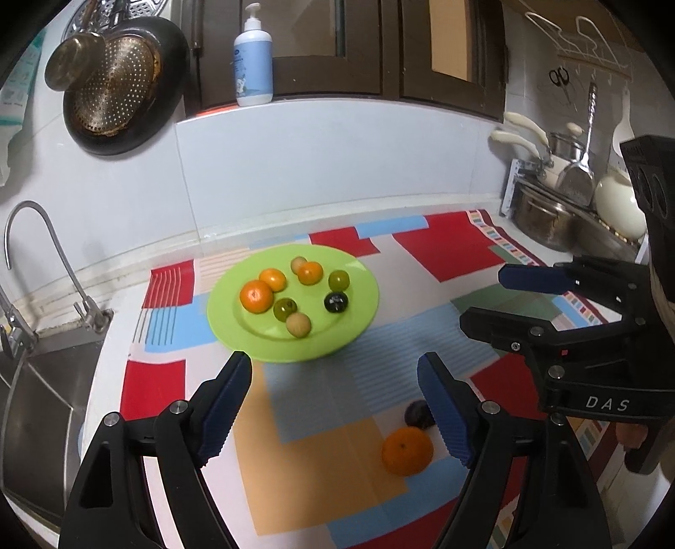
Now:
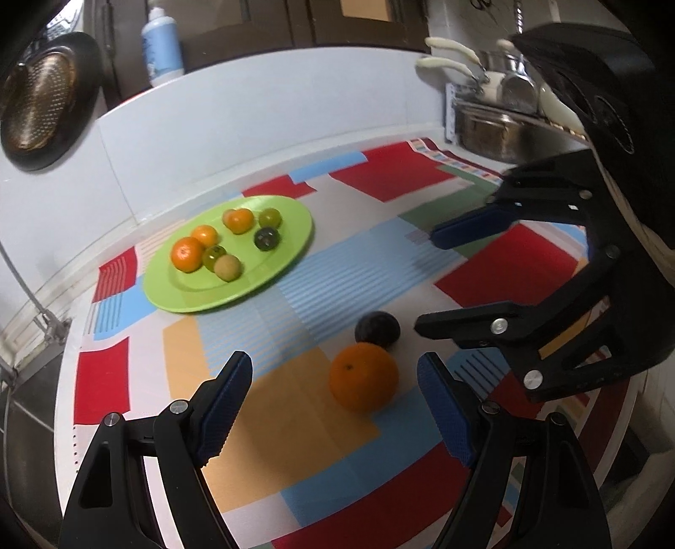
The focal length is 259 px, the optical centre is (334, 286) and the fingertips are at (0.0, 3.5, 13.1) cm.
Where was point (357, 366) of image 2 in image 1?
[407, 446]
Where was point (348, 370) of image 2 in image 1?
[401, 448]
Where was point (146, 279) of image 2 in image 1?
[209, 307]
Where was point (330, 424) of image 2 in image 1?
[374, 479]
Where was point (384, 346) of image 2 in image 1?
[425, 429]
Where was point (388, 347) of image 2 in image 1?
[427, 428]
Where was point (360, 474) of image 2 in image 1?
[390, 516]
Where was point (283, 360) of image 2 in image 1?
[342, 423]
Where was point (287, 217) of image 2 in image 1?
[354, 281]
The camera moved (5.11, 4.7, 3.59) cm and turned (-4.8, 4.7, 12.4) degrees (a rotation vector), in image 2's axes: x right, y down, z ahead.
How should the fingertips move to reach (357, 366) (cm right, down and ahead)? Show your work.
Same point in image 1: (407, 446)
Lens distortion: too large to triangulate
Depth by eye ≈ 13.4 cm
Right of the camera ≈ 1.2 cm
Down from the camera ≈ 4.3 cm
From the fingertips = (right, down, depth) - fingertips = (1.2, 4.3, 13.4) - (0.0, 3.5, 13.1) = (1.2, 0.8, 0.3) cm
Would closing now pinch that exact spot? yes
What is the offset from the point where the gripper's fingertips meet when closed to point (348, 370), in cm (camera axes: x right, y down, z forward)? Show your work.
Same point in image 1: (401, 448)
Lens distortion: too large to triangulate
Depth by eye ≈ 13.3 cm
Right of the camera = (x - centre x) · depth / focal length = (348 - 334) · 13.3 / 259 = 0.7 cm
Down from the camera = (y - centre y) · depth / focal length = (370 - 286) · 13.3 / 259 = 4.3 cm
From the fingertips = (right, down, depth) - fingertips = (0.7, 4.3, 13.3) - (0.0, 3.5, 13.1) = (0.7, 0.8, 0.2) cm
Would closing now pinch that exact spot? yes
